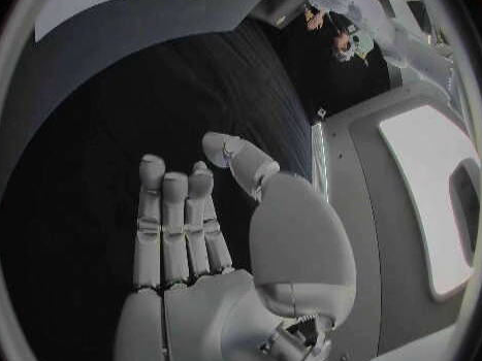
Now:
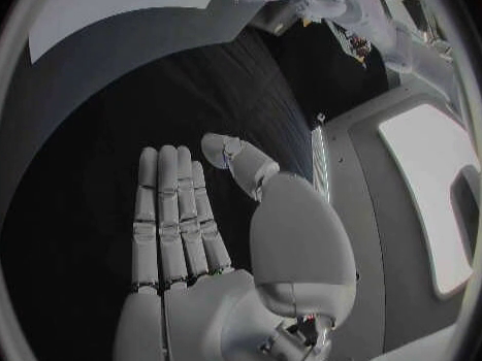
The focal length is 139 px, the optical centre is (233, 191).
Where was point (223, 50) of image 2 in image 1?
[223, 39]
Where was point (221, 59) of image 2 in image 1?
[221, 49]
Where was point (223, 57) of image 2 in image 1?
[224, 47]
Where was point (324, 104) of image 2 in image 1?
[325, 99]
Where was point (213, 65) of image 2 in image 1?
[213, 55]
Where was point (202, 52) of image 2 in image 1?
[203, 41]
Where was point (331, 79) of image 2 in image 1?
[333, 76]
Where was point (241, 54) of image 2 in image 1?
[242, 45]
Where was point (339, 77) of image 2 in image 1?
[340, 74]
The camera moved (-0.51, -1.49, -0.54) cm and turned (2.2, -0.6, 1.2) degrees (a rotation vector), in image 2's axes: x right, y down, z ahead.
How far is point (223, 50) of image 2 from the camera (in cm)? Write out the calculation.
In image 1: (223, 39)
Lens distortion: too large to triangulate
Depth by eye ≈ 105.8 cm
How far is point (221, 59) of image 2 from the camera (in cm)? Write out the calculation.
In image 1: (221, 49)
Lens distortion: small
With the camera's turn undone = (221, 49) rotated by (-2.2, 0.6, -1.2) degrees = (220, 60)
Shift in x = 220 − 221 = -1 px, too small to triangulate
Depth by eye ≈ 101.1 cm
